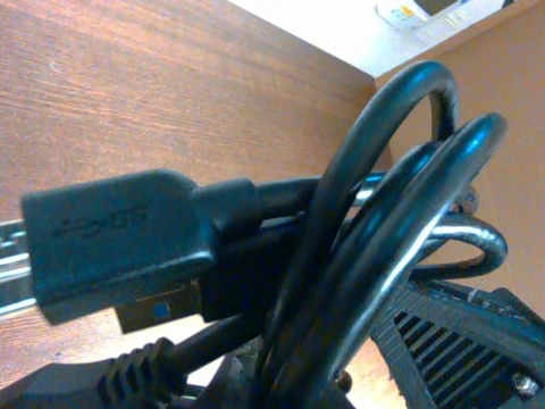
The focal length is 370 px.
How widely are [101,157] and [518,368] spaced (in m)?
0.385

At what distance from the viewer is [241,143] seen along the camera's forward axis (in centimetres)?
53.2

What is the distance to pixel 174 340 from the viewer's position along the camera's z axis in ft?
1.279

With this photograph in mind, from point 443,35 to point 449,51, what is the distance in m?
0.051

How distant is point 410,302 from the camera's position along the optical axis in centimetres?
13.5

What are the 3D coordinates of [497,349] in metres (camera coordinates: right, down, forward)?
(0.080, 0.052, 0.128)

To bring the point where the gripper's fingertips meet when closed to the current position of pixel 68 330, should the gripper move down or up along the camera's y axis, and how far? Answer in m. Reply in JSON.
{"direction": "down", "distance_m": 0.077}

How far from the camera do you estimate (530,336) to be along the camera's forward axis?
0.126 m

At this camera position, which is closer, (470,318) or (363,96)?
(470,318)

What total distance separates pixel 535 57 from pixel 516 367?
2.547 feet

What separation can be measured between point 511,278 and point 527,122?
305 millimetres

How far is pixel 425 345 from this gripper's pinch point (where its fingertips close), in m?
0.072

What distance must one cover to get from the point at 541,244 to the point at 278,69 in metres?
0.580

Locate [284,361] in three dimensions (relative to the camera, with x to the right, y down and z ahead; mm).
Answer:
(2, 29, 68)

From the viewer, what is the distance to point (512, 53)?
28.13 inches

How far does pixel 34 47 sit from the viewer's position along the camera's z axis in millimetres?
367

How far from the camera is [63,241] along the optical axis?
0.062 m

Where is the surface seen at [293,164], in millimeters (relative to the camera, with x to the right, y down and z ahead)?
(35, -66, 605)

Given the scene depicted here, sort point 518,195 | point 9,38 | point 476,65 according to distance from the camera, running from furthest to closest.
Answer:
point 476,65, point 518,195, point 9,38

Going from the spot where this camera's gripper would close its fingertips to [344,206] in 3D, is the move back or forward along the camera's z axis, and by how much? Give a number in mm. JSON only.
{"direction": "back", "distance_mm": 21}

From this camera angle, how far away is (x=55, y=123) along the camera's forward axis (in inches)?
14.28

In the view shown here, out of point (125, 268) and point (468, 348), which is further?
point (468, 348)

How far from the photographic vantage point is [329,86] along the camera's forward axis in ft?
2.442

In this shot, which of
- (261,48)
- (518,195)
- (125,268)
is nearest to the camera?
(125,268)

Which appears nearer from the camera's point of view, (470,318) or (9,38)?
(470,318)

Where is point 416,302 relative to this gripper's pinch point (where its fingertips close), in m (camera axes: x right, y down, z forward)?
(0.051, 0.002, 0.039)

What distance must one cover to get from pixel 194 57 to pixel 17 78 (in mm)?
226
